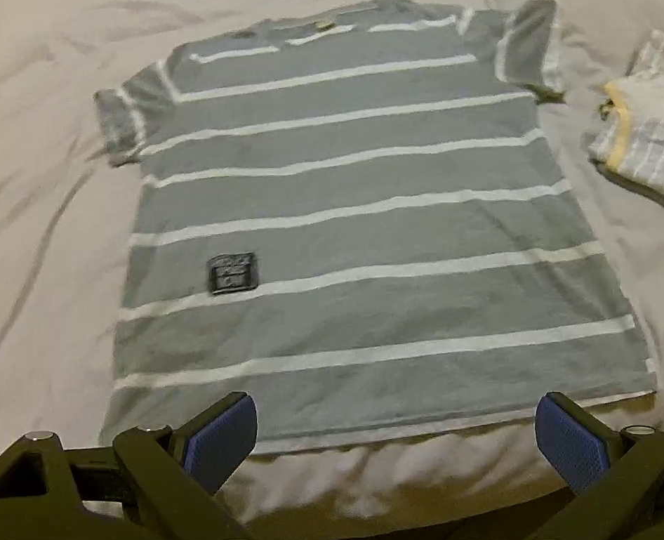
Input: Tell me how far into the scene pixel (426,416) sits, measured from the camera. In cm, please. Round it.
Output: 42
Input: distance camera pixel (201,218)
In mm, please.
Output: 545
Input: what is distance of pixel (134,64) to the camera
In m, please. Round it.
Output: 0.70
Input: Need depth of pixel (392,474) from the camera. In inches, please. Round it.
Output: 16
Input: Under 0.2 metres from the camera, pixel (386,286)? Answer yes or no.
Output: no
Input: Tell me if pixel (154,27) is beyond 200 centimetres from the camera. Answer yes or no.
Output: no
